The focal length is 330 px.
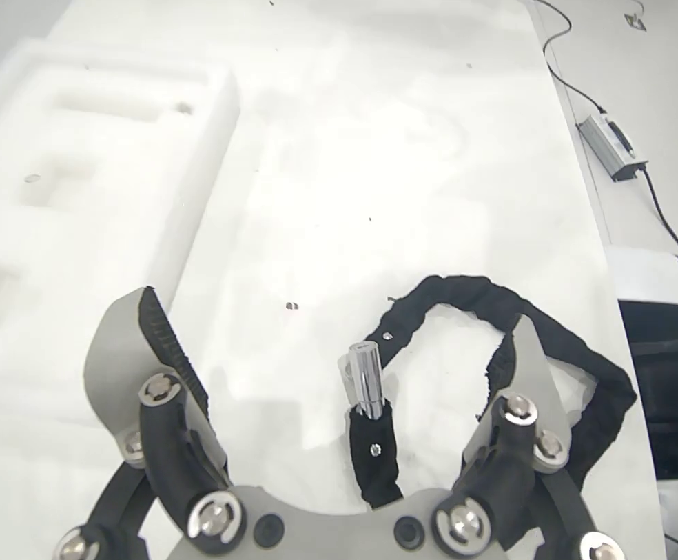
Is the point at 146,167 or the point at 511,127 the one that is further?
the point at 511,127

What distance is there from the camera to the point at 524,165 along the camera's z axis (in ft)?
1.133

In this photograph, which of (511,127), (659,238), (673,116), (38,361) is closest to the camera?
(38,361)

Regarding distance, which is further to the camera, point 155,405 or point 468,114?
point 468,114

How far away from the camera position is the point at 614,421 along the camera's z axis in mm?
215

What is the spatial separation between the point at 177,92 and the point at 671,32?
294.9 cm

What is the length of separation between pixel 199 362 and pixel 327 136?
24.0 cm

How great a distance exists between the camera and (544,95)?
1.306ft

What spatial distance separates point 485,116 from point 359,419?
1.152ft

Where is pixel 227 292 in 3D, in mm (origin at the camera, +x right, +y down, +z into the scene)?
(-86, 9, 254)

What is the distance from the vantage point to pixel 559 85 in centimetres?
142.8

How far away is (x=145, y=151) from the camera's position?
0.854 feet

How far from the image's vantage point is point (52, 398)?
17.4 cm

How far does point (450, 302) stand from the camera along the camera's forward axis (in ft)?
0.844

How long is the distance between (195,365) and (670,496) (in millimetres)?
706

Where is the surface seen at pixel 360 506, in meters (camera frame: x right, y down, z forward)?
(0.013, 0.145, 0.200)

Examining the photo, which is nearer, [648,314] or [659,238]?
[648,314]

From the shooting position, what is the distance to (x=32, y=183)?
243 millimetres

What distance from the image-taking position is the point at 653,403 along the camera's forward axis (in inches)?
22.34

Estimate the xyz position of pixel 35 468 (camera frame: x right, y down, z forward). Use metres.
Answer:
(-0.192, 0.118, 0.189)

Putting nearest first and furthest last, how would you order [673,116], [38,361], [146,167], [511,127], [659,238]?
[38,361] < [146,167] < [511,127] < [659,238] < [673,116]

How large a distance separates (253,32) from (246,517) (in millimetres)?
477

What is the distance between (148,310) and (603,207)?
4.909ft
